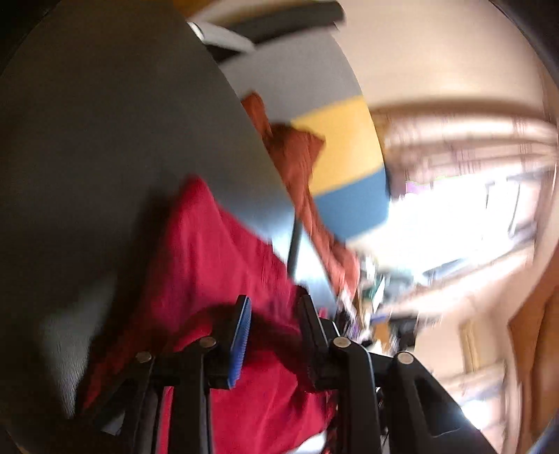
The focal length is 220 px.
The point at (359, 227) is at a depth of 115 cm.
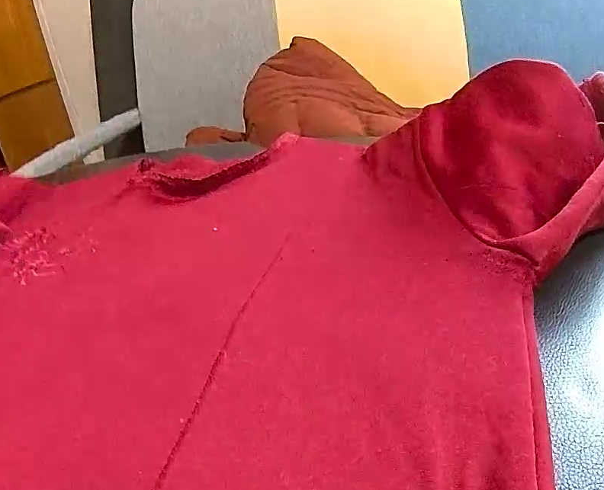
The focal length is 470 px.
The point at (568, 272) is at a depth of 22 cm.
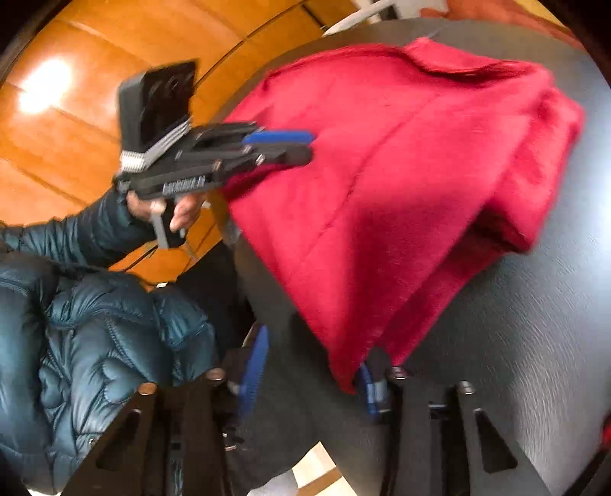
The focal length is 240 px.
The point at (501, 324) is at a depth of 8 cm.
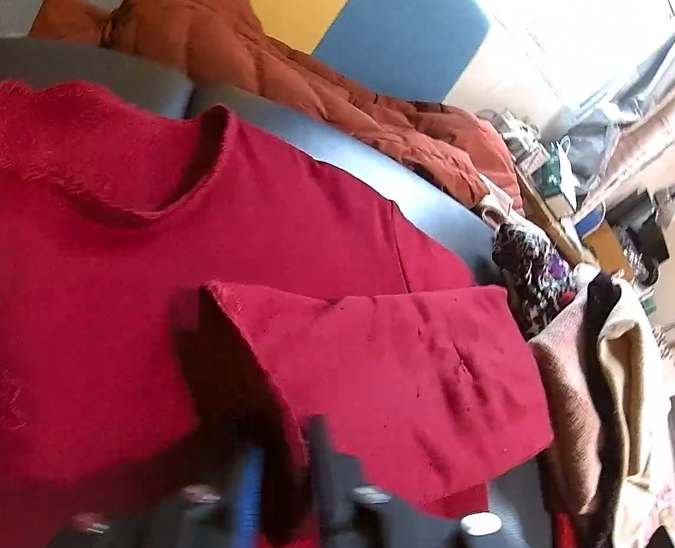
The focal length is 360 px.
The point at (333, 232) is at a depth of 21 cm.
